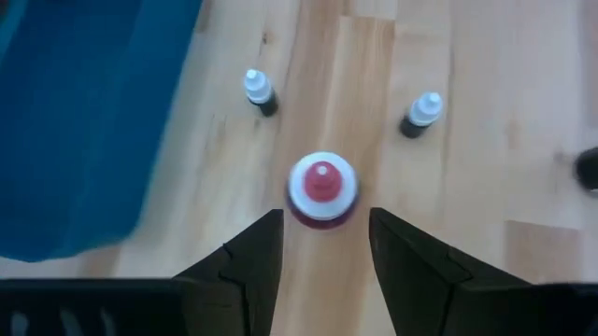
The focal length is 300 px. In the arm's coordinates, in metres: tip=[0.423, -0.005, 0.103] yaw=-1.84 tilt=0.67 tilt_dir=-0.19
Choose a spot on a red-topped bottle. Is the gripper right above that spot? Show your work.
Red-topped bottle: at (322, 186)
Spot straight below the gripper: (325, 246)
Gap right in the image ≈ -0.001 m
Gap up in the image ≈ 0.015 m
Image right, in the arm's axes = (cos(yaw), sin(yaw)) = (cos(-1.84), sin(-1.84)) = (-0.266, -0.964)
Image up, in the arm's axes = (-sin(yaw), cos(yaw)) = (0.964, -0.266)
Move = gap right × image right + gap up × image up = -0.001 × (-0.266, -0.964) + 0.015 × (0.964, -0.266) = (0.015, -0.003) m
Target = tip + move = (0.423, -0.005) + (0.015, -0.003) = (0.438, -0.008) m
Distance to move = √(0.015² + (-0.003)²) = 0.015 m
Lined up (within 0.02 m)? 0.015 < 0.02, so yes
